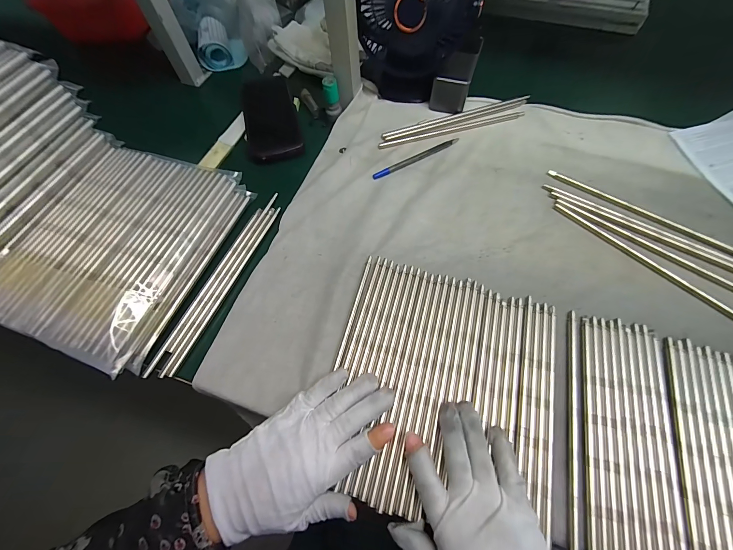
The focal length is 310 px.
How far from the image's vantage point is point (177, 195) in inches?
14.54

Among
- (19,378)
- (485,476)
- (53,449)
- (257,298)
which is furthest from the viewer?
(53,449)

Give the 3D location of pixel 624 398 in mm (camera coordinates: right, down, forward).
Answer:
(236, 113, 283)

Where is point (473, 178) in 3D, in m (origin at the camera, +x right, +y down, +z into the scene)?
(0.142, -0.129, 0.414)

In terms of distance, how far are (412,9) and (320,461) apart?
50.6cm

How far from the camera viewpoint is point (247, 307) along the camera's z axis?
13.64 inches

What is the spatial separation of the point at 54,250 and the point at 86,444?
1700 millimetres

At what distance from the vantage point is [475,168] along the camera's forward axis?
1.387 feet

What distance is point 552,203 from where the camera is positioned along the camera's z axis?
15.50 inches

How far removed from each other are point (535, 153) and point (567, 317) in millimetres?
240

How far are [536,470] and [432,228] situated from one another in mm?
261

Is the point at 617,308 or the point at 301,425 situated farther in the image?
the point at 617,308

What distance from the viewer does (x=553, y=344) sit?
309 millimetres

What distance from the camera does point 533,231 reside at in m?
0.378

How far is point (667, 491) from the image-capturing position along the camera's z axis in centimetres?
24.9

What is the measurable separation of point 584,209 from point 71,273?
1.945 ft

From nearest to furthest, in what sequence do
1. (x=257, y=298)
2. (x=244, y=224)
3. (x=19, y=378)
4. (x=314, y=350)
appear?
(x=314, y=350)
(x=257, y=298)
(x=244, y=224)
(x=19, y=378)

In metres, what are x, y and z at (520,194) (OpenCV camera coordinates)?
(0.199, -0.105, 0.402)

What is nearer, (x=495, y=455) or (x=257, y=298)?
(x=495, y=455)

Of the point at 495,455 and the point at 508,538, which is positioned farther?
the point at 495,455

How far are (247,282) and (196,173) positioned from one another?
153 mm

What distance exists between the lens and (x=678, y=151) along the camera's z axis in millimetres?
428

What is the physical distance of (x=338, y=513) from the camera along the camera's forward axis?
249mm
